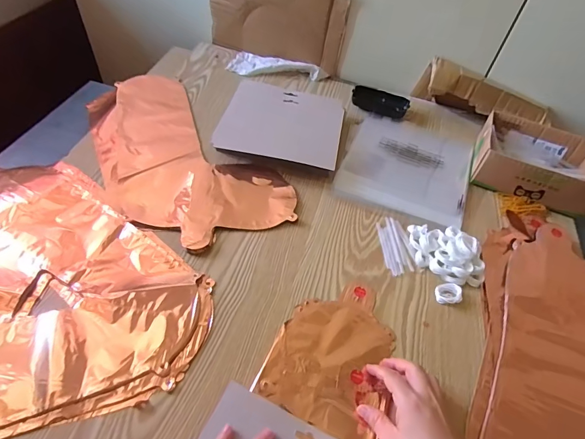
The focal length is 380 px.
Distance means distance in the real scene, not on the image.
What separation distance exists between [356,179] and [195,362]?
37.1 centimetres

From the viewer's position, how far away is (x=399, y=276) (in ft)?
1.668

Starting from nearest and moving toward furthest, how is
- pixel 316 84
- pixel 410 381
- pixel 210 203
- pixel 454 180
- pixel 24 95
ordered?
pixel 410 381
pixel 210 203
pixel 454 180
pixel 316 84
pixel 24 95

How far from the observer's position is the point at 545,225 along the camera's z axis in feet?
1.861

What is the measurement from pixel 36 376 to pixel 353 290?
0.362 meters

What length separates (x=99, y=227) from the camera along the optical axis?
1.633 feet

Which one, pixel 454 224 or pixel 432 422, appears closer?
pixel 432 422

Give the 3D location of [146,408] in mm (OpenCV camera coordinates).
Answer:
(-148, 191, 380)

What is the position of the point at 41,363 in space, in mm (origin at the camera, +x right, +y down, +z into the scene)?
(-263, 151, 394)

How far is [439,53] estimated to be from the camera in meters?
0.734

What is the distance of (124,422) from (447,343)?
1.203ft

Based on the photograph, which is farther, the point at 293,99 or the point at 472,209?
the point at 293,99

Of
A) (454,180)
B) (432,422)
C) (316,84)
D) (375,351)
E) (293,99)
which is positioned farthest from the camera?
(316,84)

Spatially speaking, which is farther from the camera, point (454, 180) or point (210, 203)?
point (454, 180)

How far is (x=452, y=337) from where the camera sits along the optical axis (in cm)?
46.1

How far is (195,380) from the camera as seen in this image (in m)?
0.402

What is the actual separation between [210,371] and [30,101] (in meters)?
1.079

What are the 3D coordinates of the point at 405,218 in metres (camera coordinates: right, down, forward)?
(0.172, -0.002, 0.572)

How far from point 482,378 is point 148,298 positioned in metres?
0.398

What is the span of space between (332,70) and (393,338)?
1.899ft

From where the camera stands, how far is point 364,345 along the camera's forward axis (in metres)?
0.438

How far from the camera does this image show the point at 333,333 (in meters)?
0.447

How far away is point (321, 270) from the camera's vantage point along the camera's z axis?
501 mm
